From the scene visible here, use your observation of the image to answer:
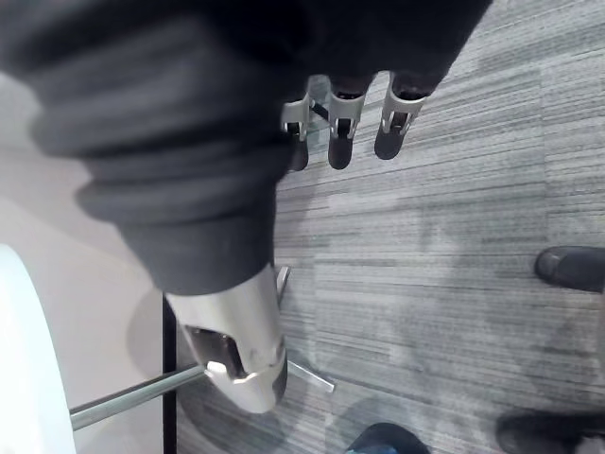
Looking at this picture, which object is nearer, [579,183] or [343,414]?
[579,183]

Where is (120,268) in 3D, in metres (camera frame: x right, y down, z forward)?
(-0.607, 0.108, 0.997)

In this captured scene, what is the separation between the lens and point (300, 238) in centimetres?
75.1

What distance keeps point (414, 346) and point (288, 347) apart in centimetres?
31.5

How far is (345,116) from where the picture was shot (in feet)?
0.484

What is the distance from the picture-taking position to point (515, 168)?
1.664 ft

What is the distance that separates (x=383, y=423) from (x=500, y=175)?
54.2 centimetres

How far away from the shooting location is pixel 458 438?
20.41 inches

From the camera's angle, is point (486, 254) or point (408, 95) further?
point (486, 254)

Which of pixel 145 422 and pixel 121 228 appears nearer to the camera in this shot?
pixel 121 228

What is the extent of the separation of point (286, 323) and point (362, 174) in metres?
0.424

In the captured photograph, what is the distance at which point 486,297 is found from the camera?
516 millimetres

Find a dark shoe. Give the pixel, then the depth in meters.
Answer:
(573,268), 0.434 meters

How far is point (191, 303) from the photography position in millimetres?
64

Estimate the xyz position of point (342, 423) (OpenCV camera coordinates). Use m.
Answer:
(0.110, 0.420, 0.641)

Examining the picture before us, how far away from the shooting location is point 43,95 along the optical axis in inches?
1.82

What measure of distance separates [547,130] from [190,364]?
1.045m

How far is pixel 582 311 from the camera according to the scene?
0.444 m
